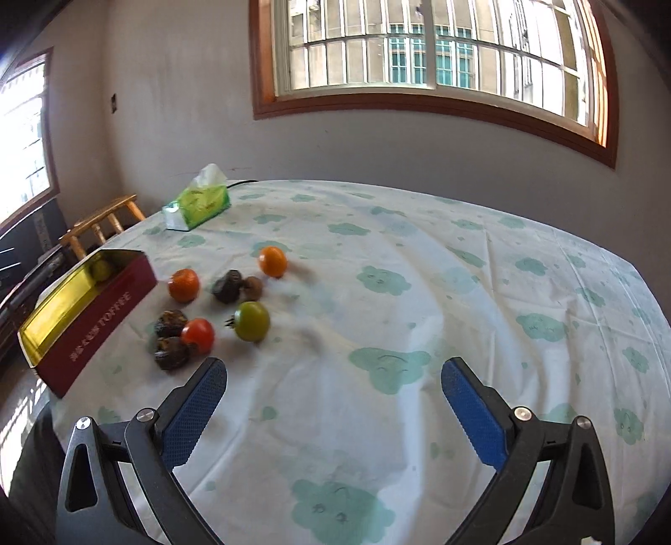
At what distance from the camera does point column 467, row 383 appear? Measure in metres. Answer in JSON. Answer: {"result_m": 0.084}
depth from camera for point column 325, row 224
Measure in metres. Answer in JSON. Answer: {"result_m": 0.430}
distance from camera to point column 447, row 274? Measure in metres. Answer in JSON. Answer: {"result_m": 0.297}
